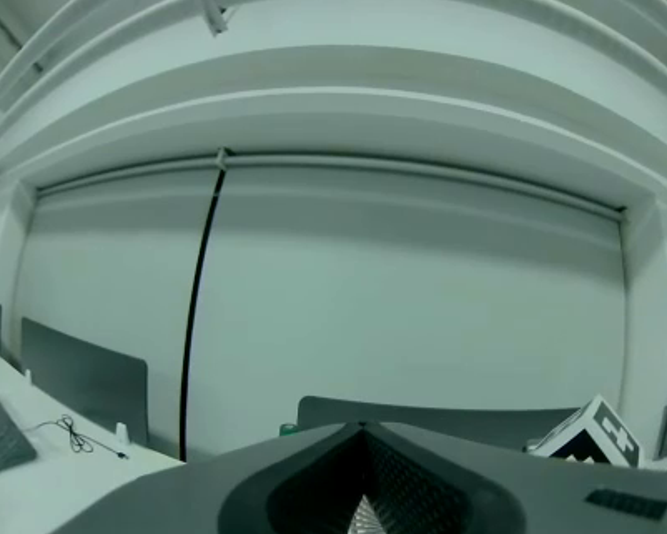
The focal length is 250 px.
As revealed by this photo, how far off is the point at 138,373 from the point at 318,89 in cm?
101.8

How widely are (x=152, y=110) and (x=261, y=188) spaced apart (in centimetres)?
68.7

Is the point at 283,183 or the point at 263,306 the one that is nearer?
the point at 263,306

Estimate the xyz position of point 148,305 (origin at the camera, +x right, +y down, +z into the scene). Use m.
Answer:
(-0.749, 0.135, 0.898)

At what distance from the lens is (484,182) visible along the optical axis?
2.715ft

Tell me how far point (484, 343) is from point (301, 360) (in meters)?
0.603

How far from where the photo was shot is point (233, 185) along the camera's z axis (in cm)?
97.0

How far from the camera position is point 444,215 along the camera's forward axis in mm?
831

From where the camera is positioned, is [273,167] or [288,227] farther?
[273,167]

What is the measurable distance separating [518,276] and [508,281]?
47 mm

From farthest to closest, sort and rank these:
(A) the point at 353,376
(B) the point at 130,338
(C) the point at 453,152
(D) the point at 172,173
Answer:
(D) the point at 172,173 → (B) the point at 130,338 → (C) the point at 453,152 → (A) the point at 353,376

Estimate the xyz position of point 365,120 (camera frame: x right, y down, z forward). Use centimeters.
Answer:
(9.4, -47.3, 75.9)

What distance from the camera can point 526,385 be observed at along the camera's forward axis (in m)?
0.646

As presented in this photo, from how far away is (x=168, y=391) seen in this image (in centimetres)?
80.5

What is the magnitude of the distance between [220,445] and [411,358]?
0.743m

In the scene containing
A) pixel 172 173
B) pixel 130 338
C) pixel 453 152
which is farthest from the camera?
pixel 172 173

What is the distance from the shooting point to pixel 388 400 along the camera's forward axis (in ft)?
2.298

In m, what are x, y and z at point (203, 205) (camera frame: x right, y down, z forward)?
(-0.524, -0.256, 0.970)

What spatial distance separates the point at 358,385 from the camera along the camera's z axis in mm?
727

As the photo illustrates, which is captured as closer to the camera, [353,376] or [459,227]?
[353,376]

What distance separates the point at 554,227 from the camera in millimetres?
768

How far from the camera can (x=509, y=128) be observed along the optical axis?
66.0 cm

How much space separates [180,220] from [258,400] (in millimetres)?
771
